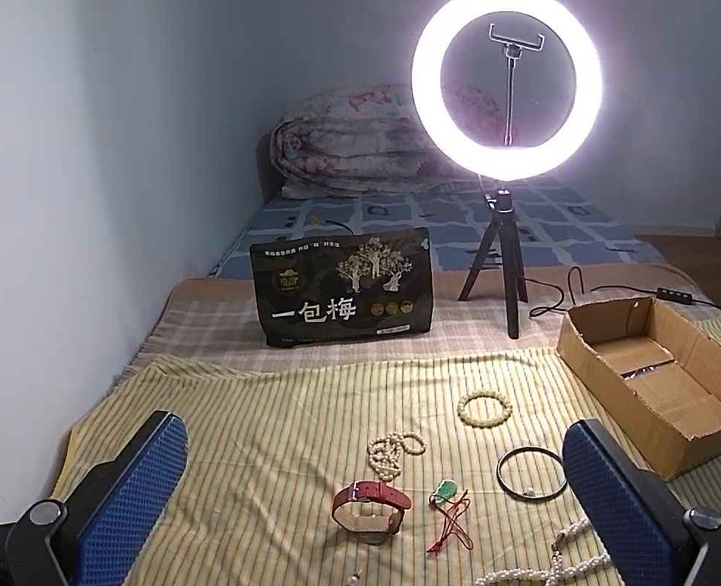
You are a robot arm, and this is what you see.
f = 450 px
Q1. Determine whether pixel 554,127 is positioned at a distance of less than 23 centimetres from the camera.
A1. no

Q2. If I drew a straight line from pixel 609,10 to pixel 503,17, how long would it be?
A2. Around 159.1 centimetres.

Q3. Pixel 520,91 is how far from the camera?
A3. Roughly 53.0 centimetres.

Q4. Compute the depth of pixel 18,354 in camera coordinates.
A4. Its depth is about 36.5 centimetres.

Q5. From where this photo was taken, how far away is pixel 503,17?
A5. 47.6 centimetres or so.

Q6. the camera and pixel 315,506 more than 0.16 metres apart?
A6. yes

